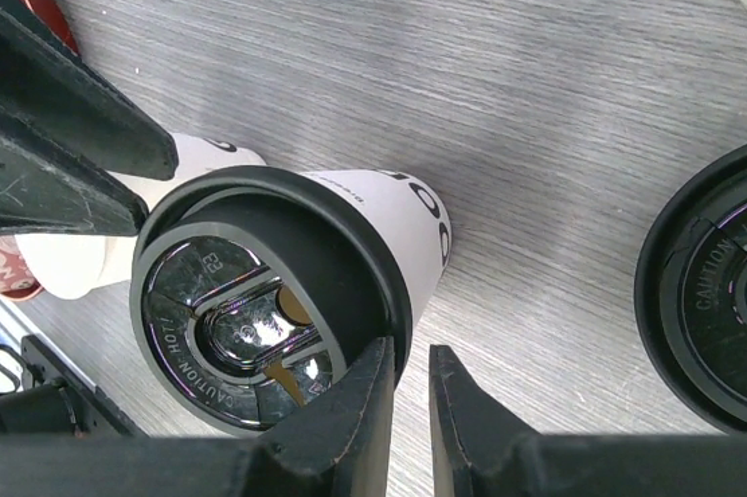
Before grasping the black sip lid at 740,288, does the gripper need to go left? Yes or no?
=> no
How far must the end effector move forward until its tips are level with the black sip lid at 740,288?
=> About 7mm along the axis.
